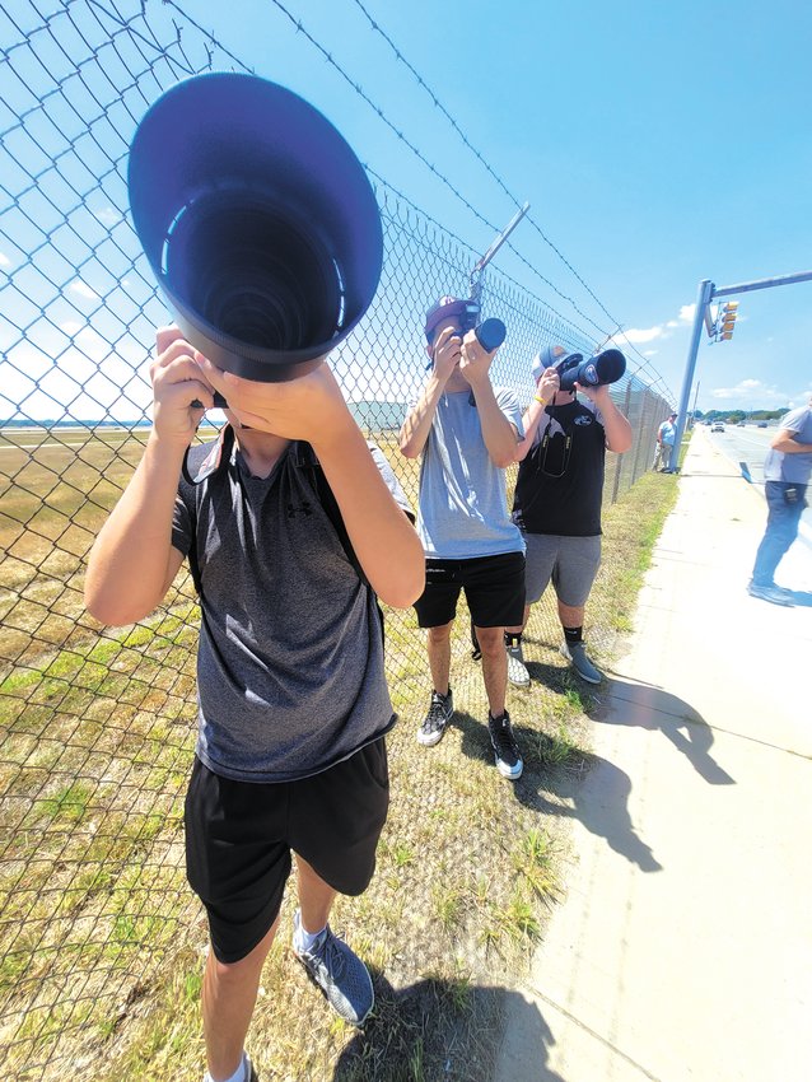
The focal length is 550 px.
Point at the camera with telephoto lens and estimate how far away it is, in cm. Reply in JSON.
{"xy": [589, 369], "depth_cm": 213.0}
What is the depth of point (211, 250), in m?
0.744
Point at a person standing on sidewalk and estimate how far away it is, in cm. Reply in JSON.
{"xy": [465, 518], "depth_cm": 193.7}
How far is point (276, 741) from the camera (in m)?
1.052
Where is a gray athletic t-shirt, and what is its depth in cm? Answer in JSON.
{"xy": [279, 625], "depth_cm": 101.7}
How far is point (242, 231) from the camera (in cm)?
76.3
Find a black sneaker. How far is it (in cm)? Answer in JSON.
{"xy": [505, 747], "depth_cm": 203.1}
